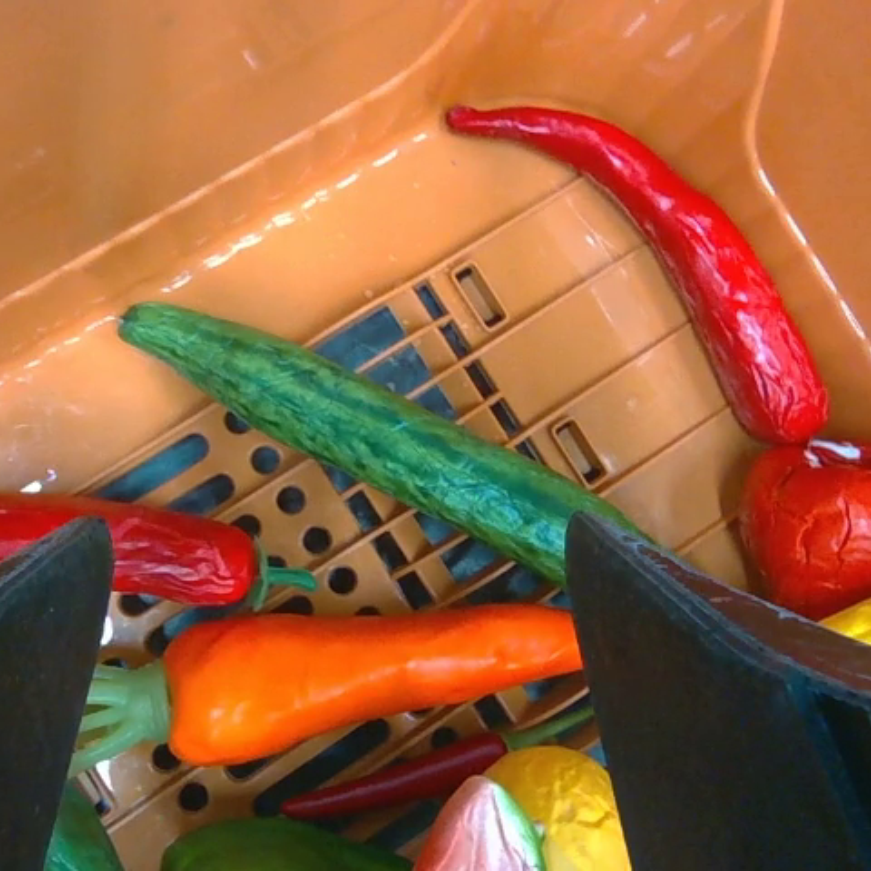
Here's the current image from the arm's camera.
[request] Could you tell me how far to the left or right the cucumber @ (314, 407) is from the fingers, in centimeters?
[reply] Left: 0.7 cm
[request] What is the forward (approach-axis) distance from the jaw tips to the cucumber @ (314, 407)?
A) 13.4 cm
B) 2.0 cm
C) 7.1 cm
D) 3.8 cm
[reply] C
